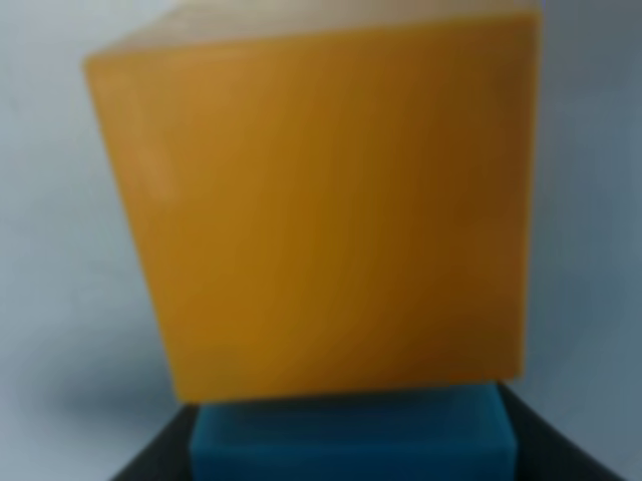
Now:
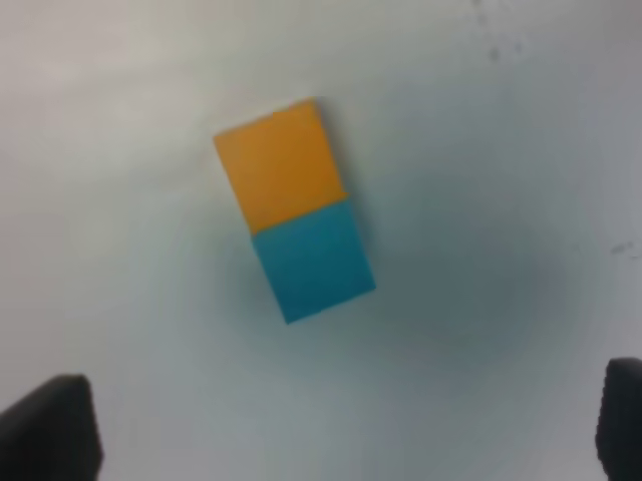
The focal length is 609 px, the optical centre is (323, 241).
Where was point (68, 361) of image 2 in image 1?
out of view
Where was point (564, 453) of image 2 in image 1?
out of view
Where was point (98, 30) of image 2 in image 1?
out of view
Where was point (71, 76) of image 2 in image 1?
out of view
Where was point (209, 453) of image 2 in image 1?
out of view
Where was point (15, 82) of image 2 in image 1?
out of view
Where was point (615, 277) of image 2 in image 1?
out of view
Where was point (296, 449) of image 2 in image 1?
out of view
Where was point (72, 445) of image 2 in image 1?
on the gripper
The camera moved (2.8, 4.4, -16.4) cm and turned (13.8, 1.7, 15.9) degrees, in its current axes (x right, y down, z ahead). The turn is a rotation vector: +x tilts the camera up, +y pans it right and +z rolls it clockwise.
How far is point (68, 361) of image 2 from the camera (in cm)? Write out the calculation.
In image 1: out of view, so can't triangulate
Depth ≈ 26.8 cm
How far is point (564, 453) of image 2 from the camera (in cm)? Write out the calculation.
In image 1: out of view, so can't triangulate
Depth ≈ 31.7 cm
